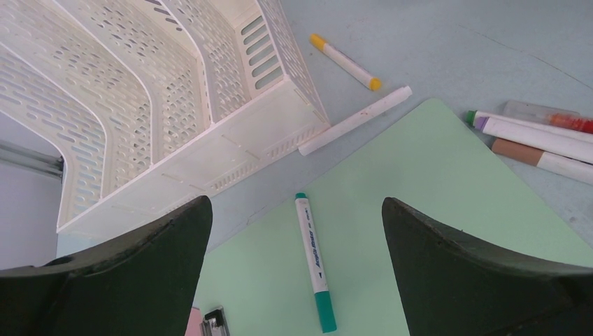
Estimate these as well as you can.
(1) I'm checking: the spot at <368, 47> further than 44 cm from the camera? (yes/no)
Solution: No
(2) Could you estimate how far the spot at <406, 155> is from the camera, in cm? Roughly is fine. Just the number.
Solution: 26
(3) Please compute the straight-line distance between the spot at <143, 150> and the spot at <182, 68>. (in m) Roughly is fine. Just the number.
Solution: 0.13
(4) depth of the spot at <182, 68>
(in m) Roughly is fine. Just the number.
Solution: 0.44
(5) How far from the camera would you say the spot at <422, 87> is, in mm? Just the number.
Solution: 281
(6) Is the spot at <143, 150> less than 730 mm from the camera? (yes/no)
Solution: Yes
